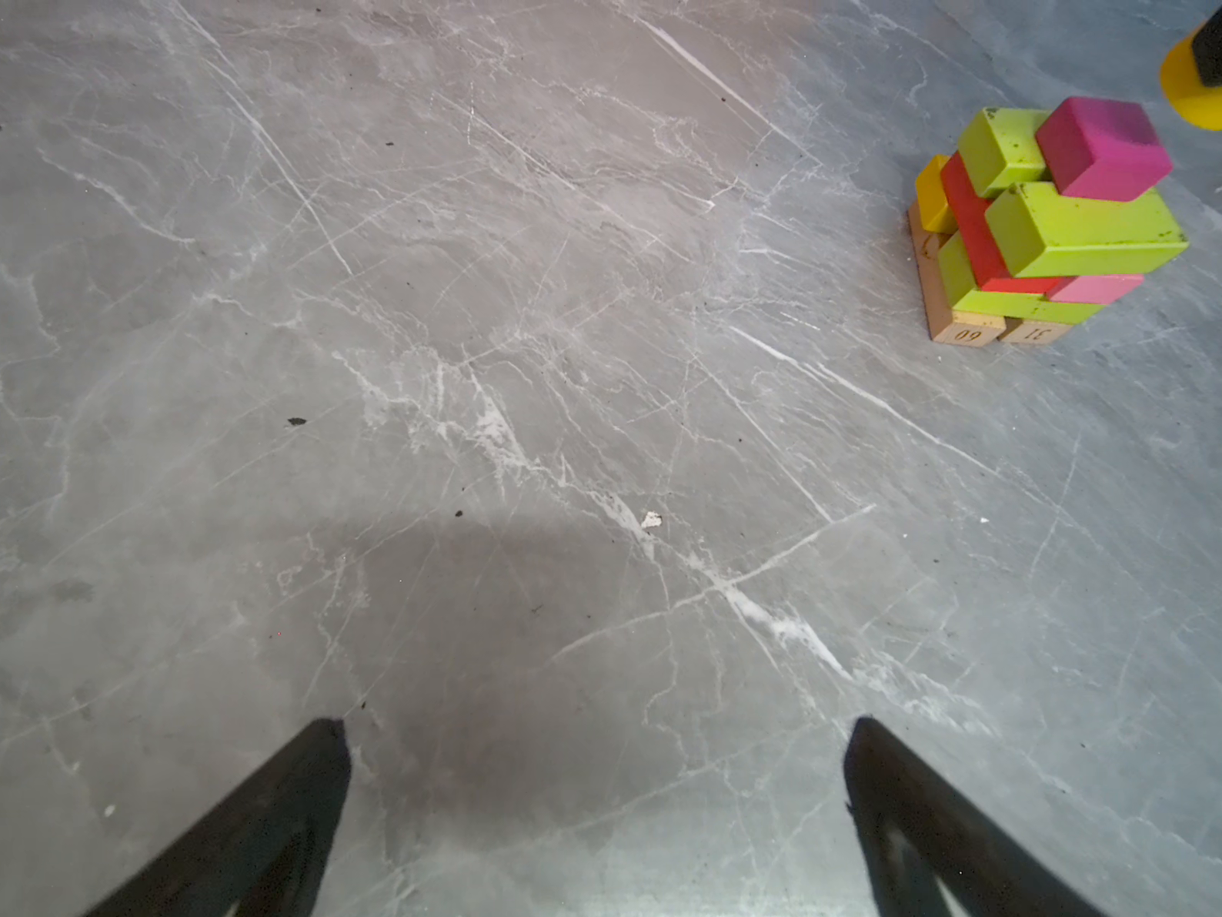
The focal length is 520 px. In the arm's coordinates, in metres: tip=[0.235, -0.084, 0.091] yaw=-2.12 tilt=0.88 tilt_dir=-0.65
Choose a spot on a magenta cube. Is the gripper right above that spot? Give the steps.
Magenta cube: pixel (1104, 152)
Where the gripper would land: (563, 725)
Error right in the image ≈ 0.182 m
Error up in the image ≈ 0.169 m
Image right, in the arm's axes = (cos(yaw), sin(yaw)) = (cos(-2.12), sin(-2.12)) = (-0.522, -0.853)
Image up, in the arm's axes = (-sin(yaw), cos(yaw)) = (0.853, -0.522)
Move = error right × image right + error up × image up = 0.182 × (-0.522, -0.853) + 0.169 × (0.853, -0.522) = (0.049, -0.243) m
Target = tip + move = (0.235, -0.084) + (0.049, -0.243) = (0.284, -0.327) m
Length of the move = √(0.049² + (-0.243)²) = 0.248 m
Lined up (within 0.02 m)? 0.248 ≥ 0.02, so no
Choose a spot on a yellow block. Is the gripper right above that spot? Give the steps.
Yellow block: pixel (935, 209)
Where the gripper would land: (563, 725)
Error right in the image ≈ 0.165 m
Error up in the image ≈ 0.196 m
Image right, in the arm's axes = (cos(yaw), sin(yaw)) = (cos(-2.12), sin(-2.12)) = (-0.522, -0.853)
Image up, in the arm's axes = (-sin(yaw), cos(yaw)) = (0.853, -0.522)
Move = error right × image right + error up × image up = 0.165 × (-0.522, -0.853) + 0.196 × (0.853, -0.522) = (0.081, -0.243) m
Target = tip + move = (0.235, -0.084) + (0.081, -0.243) = (0.316, -0.327) m
Length of the move = √(0.081² + (-0.243)²) = 0.256 m
Lined up (within 0.02 m)? 0.256 ≥ 0.02, so no
